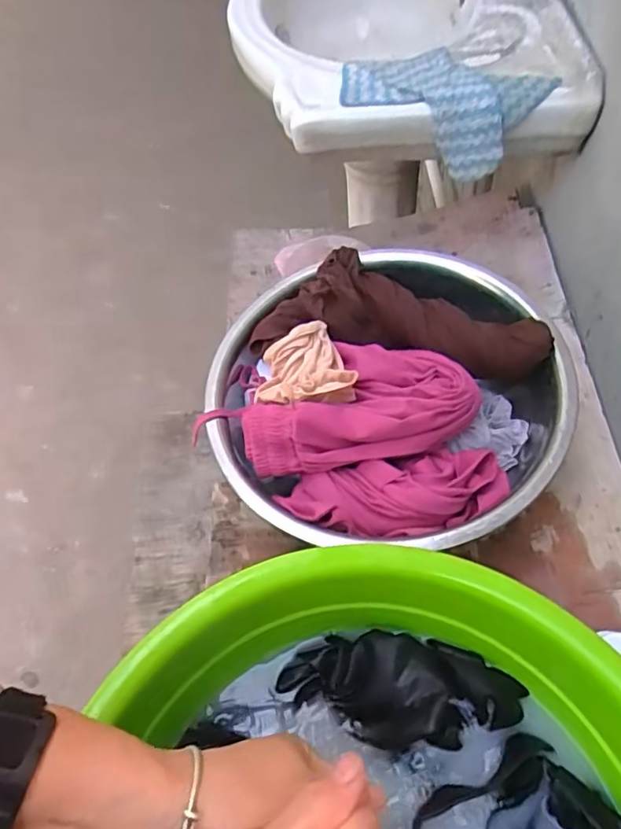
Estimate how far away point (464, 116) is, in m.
0.597
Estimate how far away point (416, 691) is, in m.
0.432
